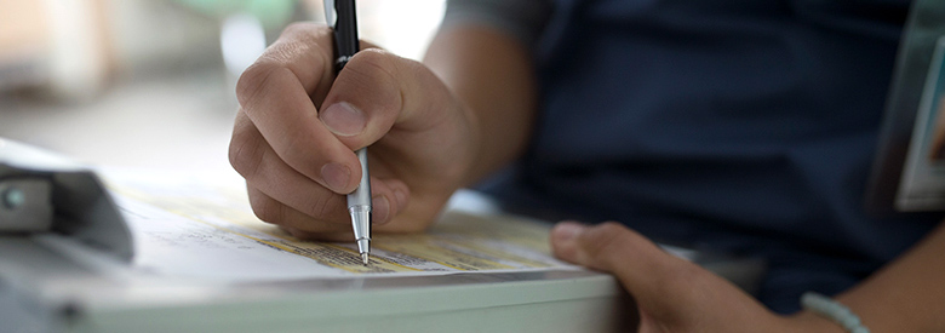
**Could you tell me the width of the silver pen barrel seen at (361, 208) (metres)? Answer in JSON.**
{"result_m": 0.009}

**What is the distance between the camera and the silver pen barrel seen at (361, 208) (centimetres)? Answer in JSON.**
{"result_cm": 30.1}

